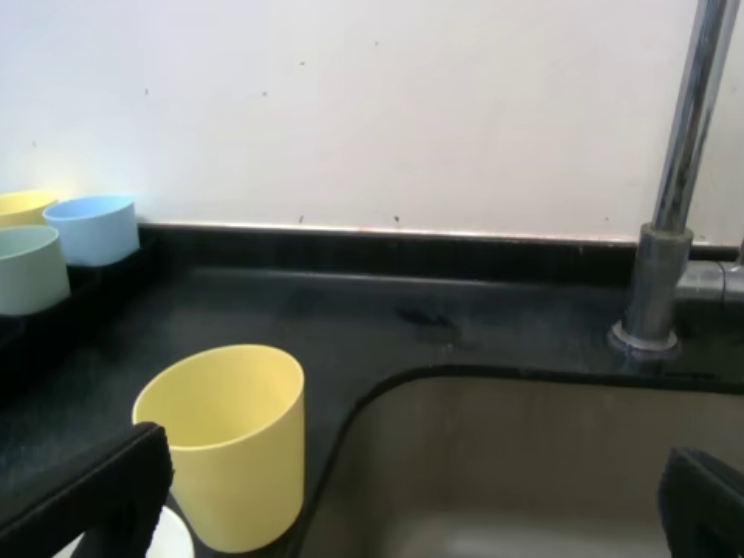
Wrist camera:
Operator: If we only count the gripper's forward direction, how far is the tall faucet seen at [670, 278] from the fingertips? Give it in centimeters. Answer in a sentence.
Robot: The approach-axis offset between the TCP and the tall faucet seen at [670, 278] is 26.7 cm.
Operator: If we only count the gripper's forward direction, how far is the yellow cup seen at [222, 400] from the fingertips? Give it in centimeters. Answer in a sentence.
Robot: The approach-axis offset between the TCP and the yellow cup seen at [222, 400] is 14.0 cm.
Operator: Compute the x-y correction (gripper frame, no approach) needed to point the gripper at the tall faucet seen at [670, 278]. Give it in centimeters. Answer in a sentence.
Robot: It's 18.5 cm to the right and 9.8 cm down in the gripper's frame.
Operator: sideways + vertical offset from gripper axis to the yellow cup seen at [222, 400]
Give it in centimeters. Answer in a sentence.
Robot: The gripper should go 10.7 cm to the left and 10.9 cm down.
